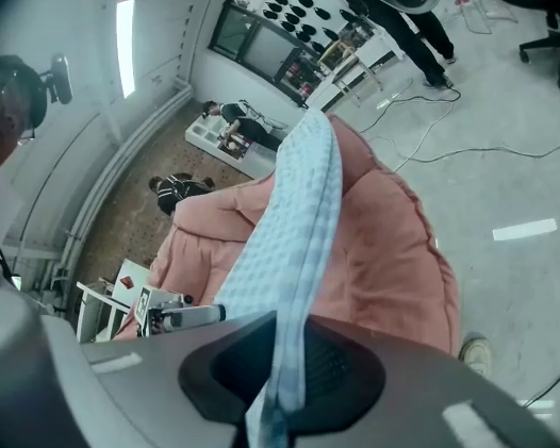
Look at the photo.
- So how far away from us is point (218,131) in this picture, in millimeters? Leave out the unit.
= 2862
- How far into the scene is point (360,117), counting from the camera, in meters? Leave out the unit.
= 1.424
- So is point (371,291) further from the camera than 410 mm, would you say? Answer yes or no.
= no
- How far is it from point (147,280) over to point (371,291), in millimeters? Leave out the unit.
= 632
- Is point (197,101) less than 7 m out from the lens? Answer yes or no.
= yes
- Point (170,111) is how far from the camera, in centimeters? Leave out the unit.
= 257.2
